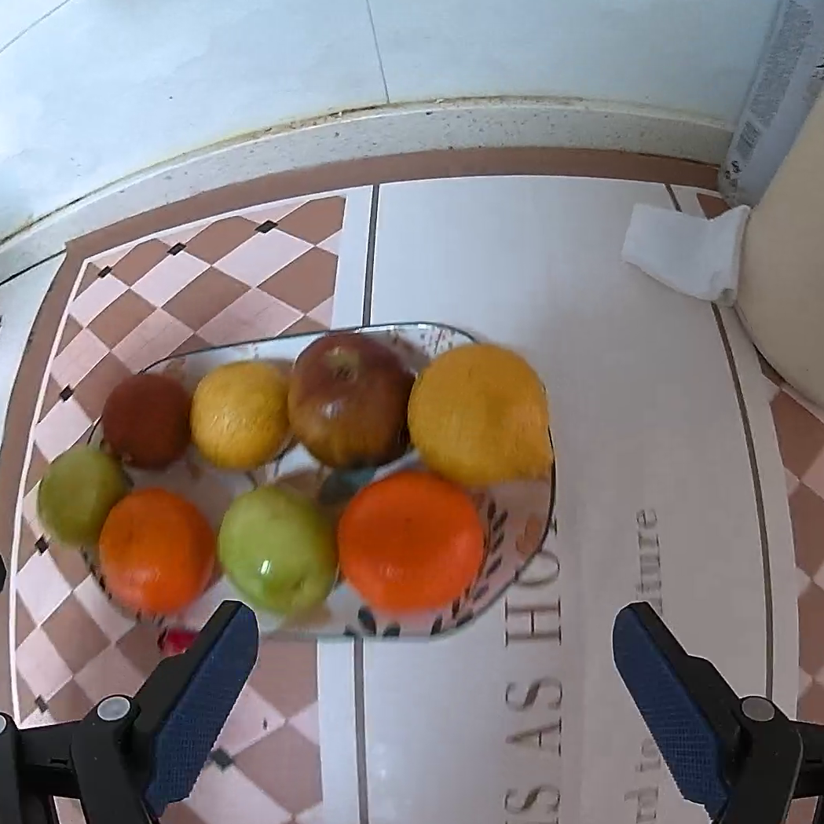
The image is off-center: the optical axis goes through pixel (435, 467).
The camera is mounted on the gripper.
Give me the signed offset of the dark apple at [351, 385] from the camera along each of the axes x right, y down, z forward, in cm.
[-3.5, -3.7, 20.1]
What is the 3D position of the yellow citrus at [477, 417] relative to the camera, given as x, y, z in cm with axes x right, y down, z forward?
[1.7, -2.2, 18.7]
